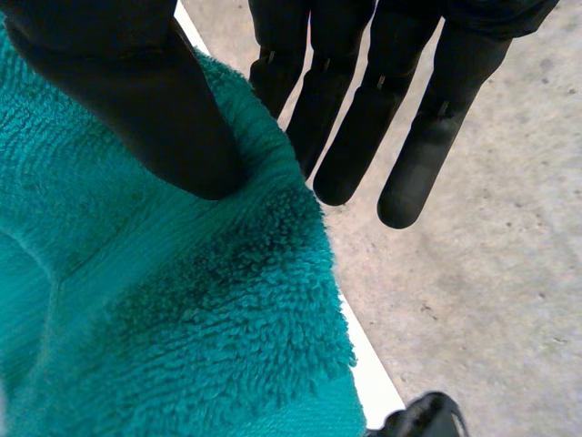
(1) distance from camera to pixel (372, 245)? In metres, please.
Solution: ~0.567 m
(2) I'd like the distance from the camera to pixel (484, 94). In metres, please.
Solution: ~0.481 m
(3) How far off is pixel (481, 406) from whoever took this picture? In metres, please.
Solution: ~0.505 m
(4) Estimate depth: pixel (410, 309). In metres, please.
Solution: ~0.543 m
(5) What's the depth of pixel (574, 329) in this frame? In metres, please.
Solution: ~0.445 m
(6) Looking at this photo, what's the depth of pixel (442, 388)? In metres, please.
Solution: ~0.528 m
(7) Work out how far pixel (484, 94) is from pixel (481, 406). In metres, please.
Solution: ~0.437 m
